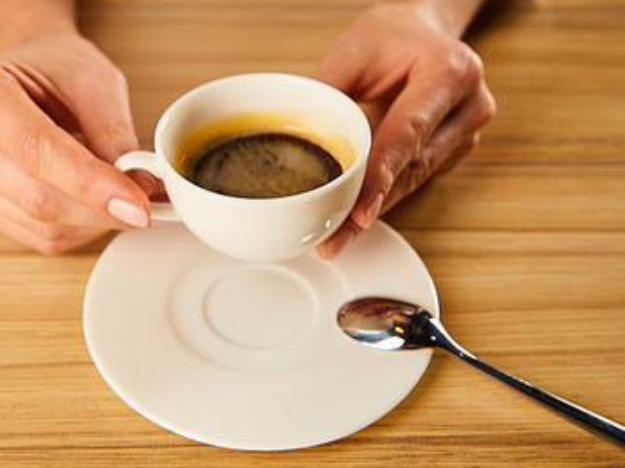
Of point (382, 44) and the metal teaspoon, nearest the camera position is the metal teaspoon.
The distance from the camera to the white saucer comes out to 44.9 cm.
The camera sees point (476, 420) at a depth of 43.4 cm.
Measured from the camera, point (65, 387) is 44.4 cm away.
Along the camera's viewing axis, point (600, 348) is 46.4 cm out.
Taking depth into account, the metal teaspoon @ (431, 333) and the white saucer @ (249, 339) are 7.3 cm apart.
